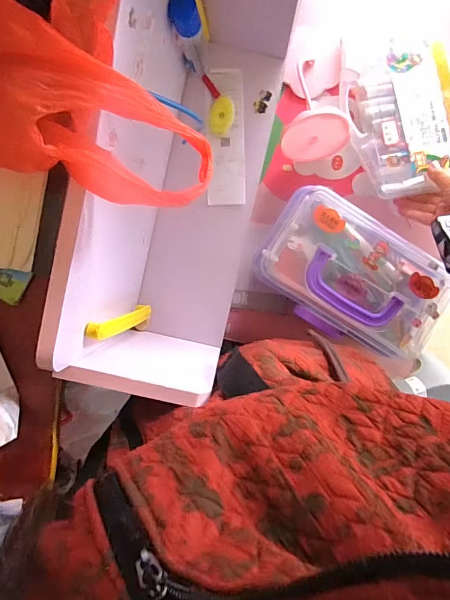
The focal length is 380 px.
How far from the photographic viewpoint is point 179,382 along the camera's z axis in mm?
335

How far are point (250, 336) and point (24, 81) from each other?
470mm

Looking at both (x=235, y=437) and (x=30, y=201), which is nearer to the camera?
(x=235, y=437)

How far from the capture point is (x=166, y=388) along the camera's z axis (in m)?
0.32

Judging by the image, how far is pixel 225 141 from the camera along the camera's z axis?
18.59 inches

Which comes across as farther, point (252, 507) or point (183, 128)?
point (183, 128)

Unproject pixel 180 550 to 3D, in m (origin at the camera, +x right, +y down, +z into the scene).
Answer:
(-0.017, 0.098, 0.155)

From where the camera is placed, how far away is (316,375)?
33.1 cm

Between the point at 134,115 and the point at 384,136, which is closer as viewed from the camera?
the point at 134,115

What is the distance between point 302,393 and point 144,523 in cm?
10.8

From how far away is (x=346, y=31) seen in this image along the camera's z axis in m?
0.56

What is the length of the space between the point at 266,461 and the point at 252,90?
446 mm

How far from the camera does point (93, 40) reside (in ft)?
0.79

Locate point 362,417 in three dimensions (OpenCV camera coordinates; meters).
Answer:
(0.074, 0.063, 0.203)

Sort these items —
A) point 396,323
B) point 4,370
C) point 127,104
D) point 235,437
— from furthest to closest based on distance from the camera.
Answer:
point 396,323 → point 4,370 → point 127,104 → point 235,437

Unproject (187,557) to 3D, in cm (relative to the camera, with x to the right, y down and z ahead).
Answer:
(-1.4, 9.8, 15.2)

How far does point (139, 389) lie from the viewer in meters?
0.32

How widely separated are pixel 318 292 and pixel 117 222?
0.27 meters

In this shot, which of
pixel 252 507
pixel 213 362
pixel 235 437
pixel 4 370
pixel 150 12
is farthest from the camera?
pixel 213 362

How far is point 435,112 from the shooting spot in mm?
521

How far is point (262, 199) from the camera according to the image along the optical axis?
23.30 inches

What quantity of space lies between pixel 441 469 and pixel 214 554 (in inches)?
4.18

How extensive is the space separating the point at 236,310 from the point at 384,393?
41.1cm
